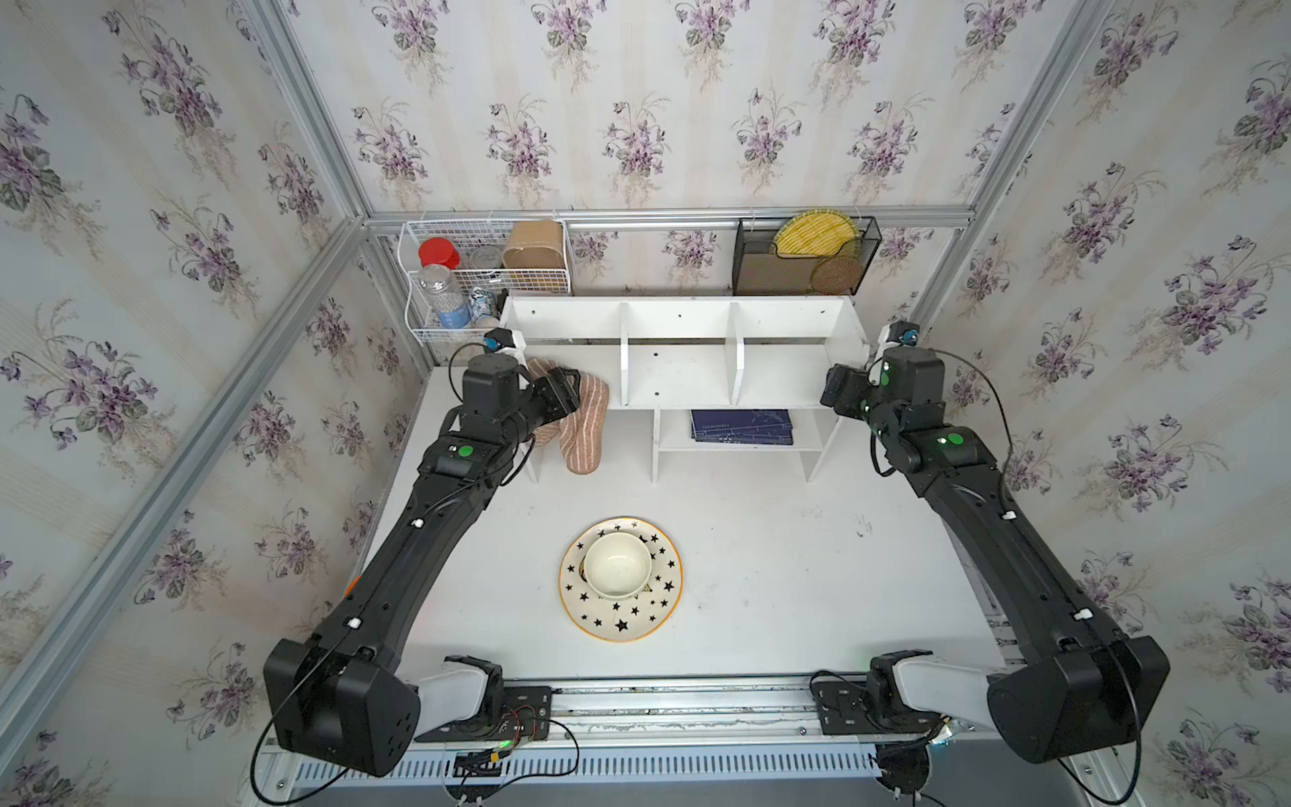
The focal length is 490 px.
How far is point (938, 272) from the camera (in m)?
1.07
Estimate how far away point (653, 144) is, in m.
0.90
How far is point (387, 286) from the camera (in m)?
1.05
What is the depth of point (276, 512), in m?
0.77
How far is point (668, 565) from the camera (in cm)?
88.2
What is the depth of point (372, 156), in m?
0.89
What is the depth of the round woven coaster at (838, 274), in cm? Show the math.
True size ~ 10.0 cm
Edges: (813, 274), (863, 274)
Size in the image = 863 - 813 = 50 px
Distance = focal length * true size / size in the image = 490 * 10.0 / 50 = 98.0 cm
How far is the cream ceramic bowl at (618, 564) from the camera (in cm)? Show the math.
True size ~ 11.9 cm
Edges: (584, 564), (651, 564)
Size in the image = 651 - 584 = 67 px
Distance = focal length * true size / size in the image = 490 * 11.9 / 67 = 87.0 cm
